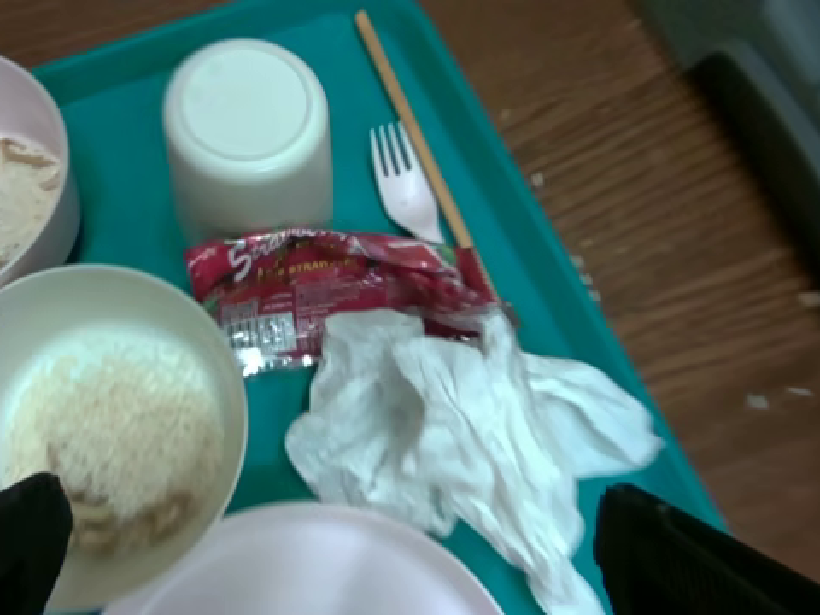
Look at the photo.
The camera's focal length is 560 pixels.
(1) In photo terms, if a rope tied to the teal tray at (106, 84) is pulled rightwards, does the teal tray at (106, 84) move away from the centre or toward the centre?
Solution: toward the centre
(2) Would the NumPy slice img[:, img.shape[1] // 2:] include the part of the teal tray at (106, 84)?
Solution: no
